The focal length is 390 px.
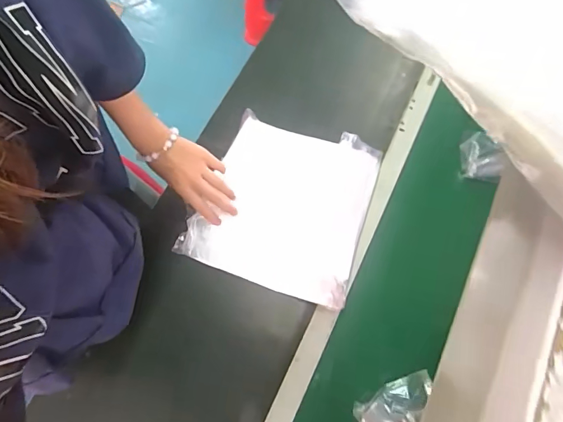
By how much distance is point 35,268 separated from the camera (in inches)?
12.50

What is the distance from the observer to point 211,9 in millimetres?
1675

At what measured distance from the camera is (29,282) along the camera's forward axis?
1.017 feet

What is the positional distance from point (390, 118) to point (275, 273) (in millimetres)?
326

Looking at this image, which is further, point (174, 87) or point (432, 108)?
point (174, 87)

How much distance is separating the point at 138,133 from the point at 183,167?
0.238 ft

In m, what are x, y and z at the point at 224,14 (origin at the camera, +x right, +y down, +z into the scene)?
(-0.239, -0.826, 1.638)

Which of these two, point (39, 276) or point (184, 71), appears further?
point (184, 71)

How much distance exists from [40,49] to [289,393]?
46.5cm

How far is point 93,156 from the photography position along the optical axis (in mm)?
342

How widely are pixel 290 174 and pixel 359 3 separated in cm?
53.7

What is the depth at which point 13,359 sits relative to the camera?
0.843ft

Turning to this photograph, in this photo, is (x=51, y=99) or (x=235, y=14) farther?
(x=235, y=14)

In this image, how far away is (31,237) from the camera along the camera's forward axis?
320 millimetres

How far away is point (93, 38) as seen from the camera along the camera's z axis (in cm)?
30.3

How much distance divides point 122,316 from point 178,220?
0.172 m

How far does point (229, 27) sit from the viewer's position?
1.595 m

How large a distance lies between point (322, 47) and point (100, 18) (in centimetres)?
57.1

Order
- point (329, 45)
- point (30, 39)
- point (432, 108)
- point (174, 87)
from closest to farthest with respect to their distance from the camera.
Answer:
point (30, 39) < point (432, 108) < point (329, 45) < point (174, 87)

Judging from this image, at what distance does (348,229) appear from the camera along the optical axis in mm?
593

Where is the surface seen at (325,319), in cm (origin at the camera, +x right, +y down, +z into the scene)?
(6.2, 15.3, 55.0)

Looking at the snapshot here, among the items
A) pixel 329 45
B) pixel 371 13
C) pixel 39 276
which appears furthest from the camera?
pixel 329 45

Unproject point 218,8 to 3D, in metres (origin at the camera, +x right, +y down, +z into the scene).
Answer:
(-0.268, -0.865, 1.663)
